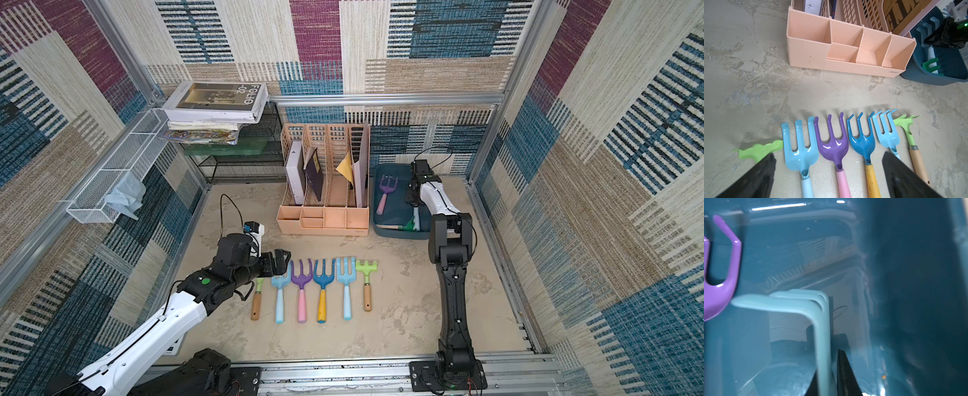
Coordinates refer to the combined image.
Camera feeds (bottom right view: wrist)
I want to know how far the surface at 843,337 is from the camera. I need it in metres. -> 0.112 metres from the camera.
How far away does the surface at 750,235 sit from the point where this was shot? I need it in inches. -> That's 4.2 inches.
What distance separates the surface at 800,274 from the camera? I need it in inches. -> About 4.3 inches.
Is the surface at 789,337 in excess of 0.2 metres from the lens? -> no
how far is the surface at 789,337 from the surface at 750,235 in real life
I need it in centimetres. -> It's about 10.0 centimetres.
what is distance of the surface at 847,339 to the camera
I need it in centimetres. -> 11.2 centimetres.
